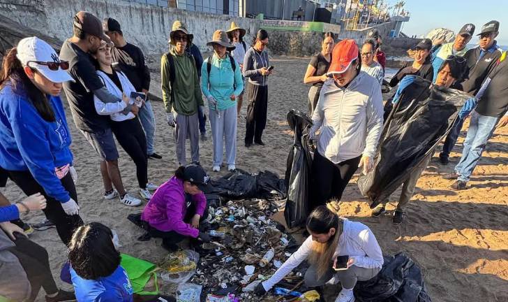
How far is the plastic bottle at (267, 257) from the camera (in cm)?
273.8
